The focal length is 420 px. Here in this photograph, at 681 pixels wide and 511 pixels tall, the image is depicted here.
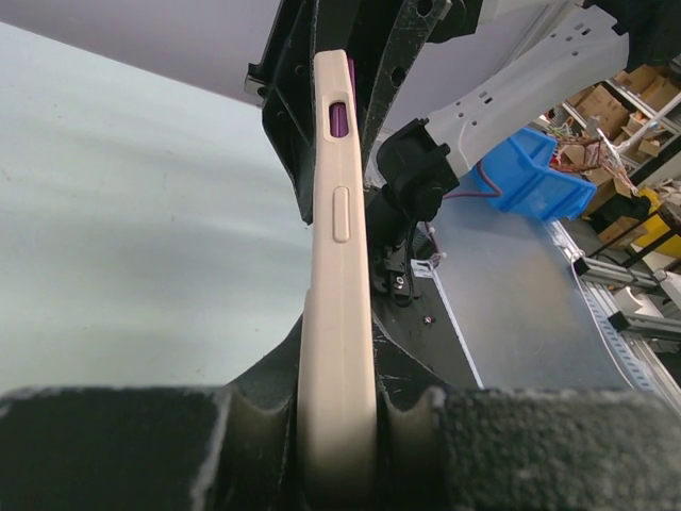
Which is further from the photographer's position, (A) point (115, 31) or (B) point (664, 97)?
(B) point (664, 97)

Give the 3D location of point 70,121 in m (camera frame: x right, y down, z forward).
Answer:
(-0.285, -0.143, 0.429)

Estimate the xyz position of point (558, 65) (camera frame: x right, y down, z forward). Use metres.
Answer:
(0.203, -0.184, 0.391)

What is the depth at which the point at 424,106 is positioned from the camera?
0.78 m

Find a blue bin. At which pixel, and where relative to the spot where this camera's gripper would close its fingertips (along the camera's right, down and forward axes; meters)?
[532, 176], offset (0.332, -0.162, 0.575)

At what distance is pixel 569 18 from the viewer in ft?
1.33

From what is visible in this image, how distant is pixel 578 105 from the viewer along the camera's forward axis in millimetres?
3773

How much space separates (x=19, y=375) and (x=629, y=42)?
0.55 metres

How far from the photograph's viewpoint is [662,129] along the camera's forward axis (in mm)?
3290

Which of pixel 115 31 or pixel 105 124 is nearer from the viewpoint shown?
pixel 105 124

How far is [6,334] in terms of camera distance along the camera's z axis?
0.903 feet

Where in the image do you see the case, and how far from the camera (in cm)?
(338,245), 8.0 cm

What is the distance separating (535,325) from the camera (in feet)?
1.94

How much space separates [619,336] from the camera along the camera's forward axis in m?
0.69

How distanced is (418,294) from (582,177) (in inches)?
139.20

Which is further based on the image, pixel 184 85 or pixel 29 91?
pixel 184 85

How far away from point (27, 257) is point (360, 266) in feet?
1.12

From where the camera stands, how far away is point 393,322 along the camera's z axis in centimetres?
45.5

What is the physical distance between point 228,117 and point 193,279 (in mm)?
296
